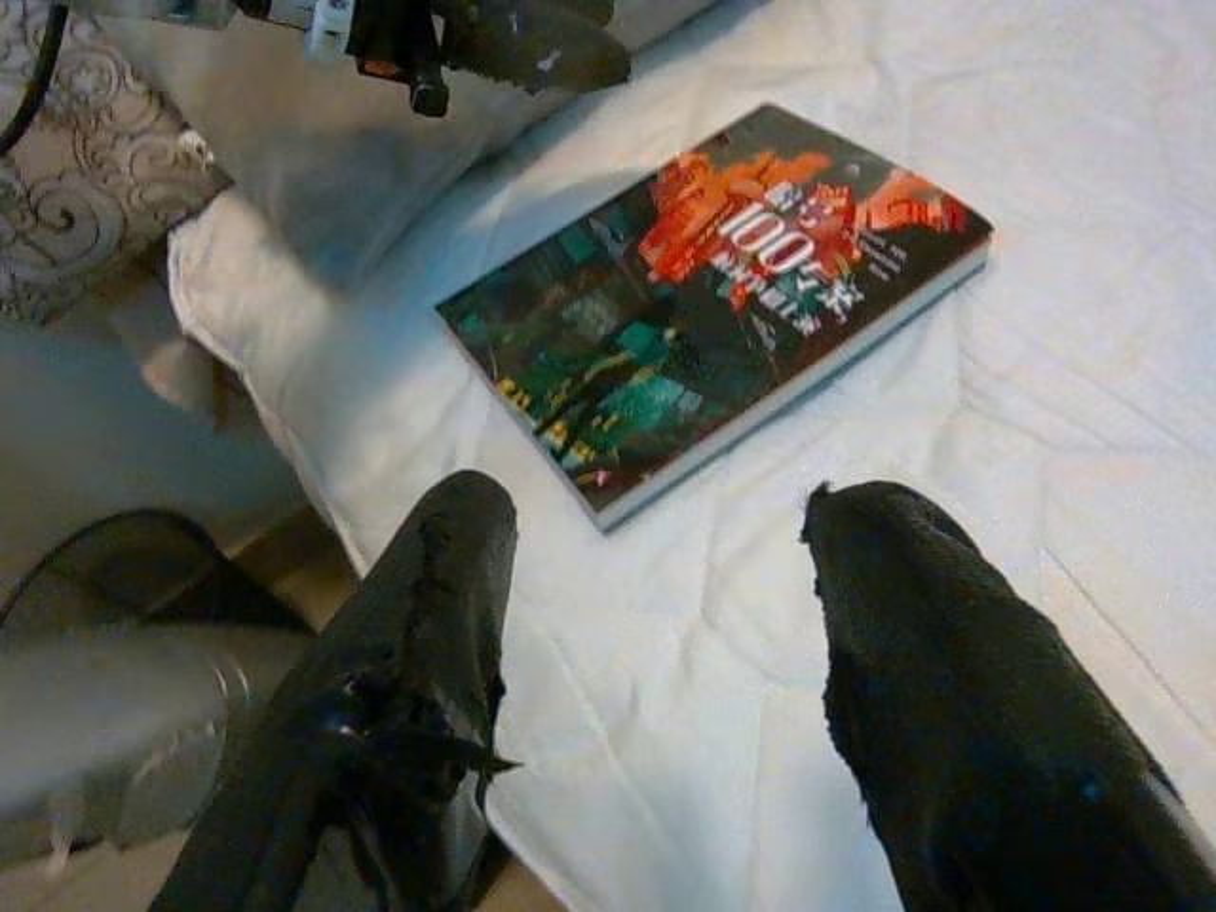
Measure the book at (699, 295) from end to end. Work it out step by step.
Physical span ≈ 21.2 cm
Endpoints: (519, 420), (892, 162)
Span in the image = √((892 - 519)² + (420 - 162)²) = 454 px
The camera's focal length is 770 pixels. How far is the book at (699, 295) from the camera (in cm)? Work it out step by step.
Distance from the camera = focal length · physical span / span in the image = 770 · 21.2 / 454 = 36.0 cm
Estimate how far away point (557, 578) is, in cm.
31.0
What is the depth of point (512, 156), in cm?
43.5
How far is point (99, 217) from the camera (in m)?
0.482
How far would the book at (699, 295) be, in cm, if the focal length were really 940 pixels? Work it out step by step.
Distance from the camera = focal length · physical span / span in the image = 940 · 21.2 / 454 = 43.9 cm
